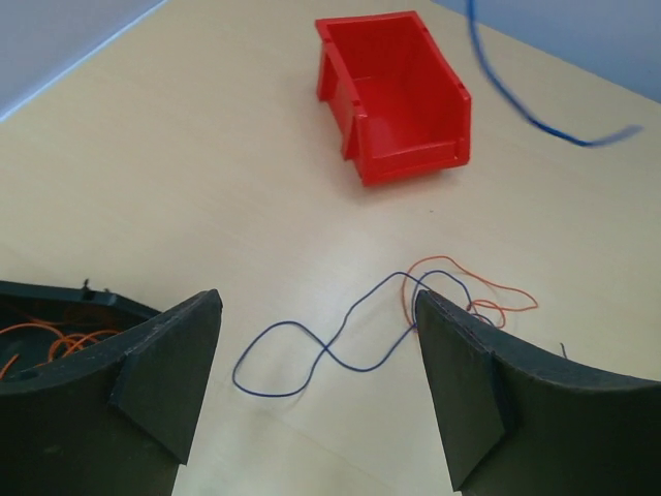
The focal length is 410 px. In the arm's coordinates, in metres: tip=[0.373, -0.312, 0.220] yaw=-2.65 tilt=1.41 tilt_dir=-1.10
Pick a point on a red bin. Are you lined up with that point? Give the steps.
Red bin: pixel (398, 100)
Where the gripper would land if lowered vertically: (303, 397)
Error right in the image: about 0.103 m
Error up in the image: about 0.341 m
Image right, in the arm's axes = (cos(yaw), sin(yaw)) = (cos(-2.65), sin(-2.65)) = (-0.882, -0.472)
Image up, in the arm's axes = (-sin(yaw), cos(yaw)) = (0.472, -0.882)
Move = error right * image right + error up * image up = 0.103 * (-0.882, -0.472) + 0.341 * (0.472, -0.882) = (0.070, -0.349) m
Target = tip + move = (0.373, -0.312) + (0.070, -0.349) = (0.443, -0.661) m
Length of the move = sqrt(0.070^2 + (-0.349)^2) = 0.356 m
Lined up (within 0.02 m)? 0.356 >= 0.02, so no
